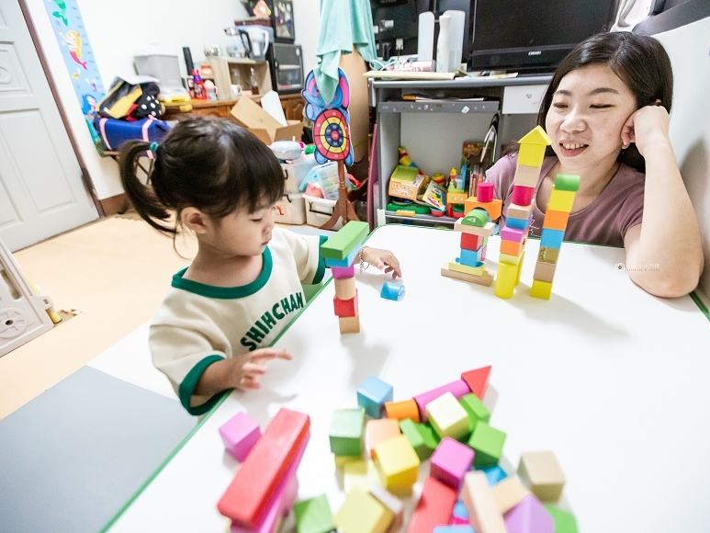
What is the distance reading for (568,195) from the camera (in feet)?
1.83

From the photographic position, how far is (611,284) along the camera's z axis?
0.66 m

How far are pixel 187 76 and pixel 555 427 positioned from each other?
10.7 feet

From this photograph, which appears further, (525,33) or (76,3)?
(76,3)

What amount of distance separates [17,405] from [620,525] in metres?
1.59

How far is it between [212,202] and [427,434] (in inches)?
17.4

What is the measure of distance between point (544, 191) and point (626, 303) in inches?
15.9

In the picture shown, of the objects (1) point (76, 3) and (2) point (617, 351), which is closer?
(2) point (617, 351)

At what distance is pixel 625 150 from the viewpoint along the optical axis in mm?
859

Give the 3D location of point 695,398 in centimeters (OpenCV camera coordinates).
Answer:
(39, 15, 43)

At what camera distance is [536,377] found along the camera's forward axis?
469 mm

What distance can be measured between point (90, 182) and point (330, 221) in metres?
1.68

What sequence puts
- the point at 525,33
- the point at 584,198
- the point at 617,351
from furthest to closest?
the point at 525,33, the point at 584,198, the point at 617,351

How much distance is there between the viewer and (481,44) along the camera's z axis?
180 centimetres

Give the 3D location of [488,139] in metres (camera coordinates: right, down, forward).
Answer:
(0.62, -0.59, 1.76)

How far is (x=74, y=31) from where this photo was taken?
93.9 inches

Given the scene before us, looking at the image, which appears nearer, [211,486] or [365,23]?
[211,486]

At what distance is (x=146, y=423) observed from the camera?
3.62ft

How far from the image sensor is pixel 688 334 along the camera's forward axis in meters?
0.53

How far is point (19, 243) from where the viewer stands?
2.35m

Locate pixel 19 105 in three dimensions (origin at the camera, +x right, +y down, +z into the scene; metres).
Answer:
(-1.88, -0.91, 2.26)

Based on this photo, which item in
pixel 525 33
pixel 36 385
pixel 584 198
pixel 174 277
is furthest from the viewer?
pixel 525 33

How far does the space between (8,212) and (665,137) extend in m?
3.00
